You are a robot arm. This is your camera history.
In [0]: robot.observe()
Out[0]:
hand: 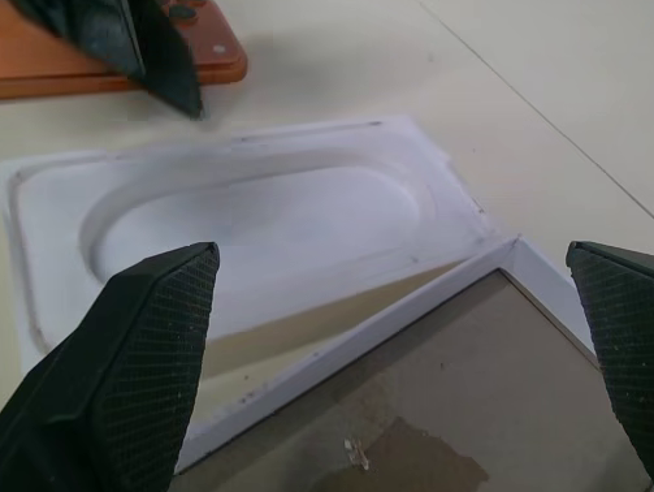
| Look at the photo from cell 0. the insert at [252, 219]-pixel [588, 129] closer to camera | the insert at [252, 219] |
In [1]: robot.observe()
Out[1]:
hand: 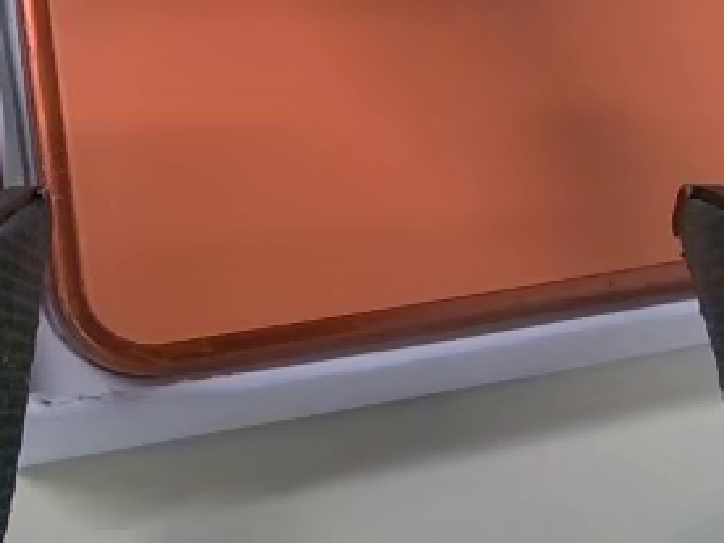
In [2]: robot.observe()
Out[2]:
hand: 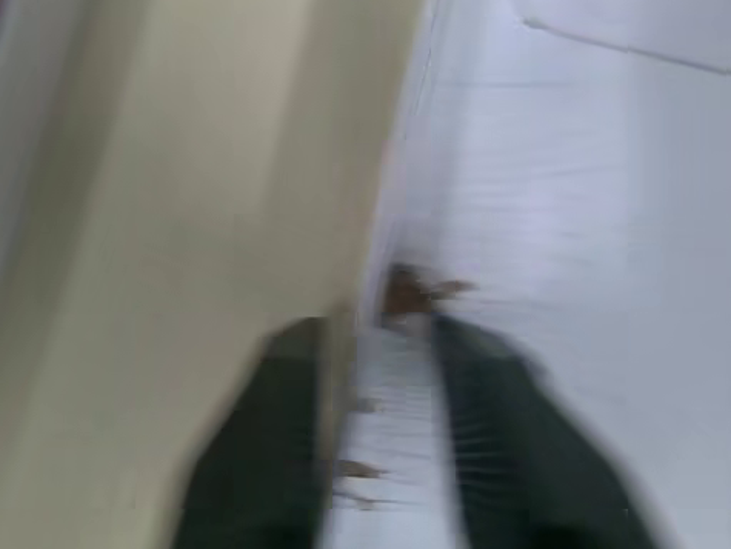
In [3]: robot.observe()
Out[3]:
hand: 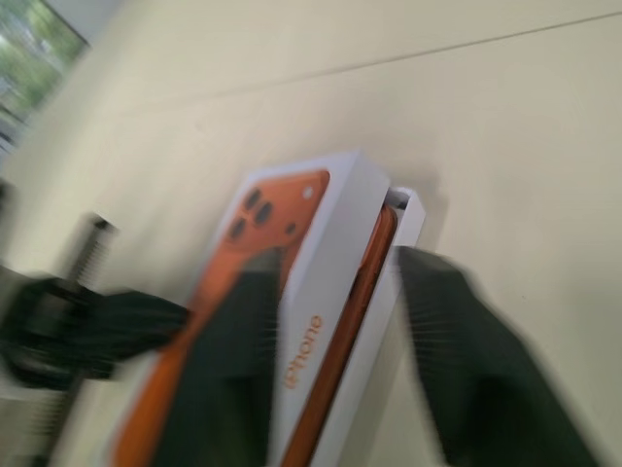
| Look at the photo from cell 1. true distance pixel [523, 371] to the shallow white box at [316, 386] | 35 mm |
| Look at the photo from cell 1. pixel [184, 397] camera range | 129 mm |
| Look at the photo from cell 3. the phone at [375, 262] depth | 175 mm |
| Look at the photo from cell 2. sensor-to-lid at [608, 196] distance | 117 mm |
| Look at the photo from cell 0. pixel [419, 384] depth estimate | 163 mm |
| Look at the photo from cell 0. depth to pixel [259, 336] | 161 mm |
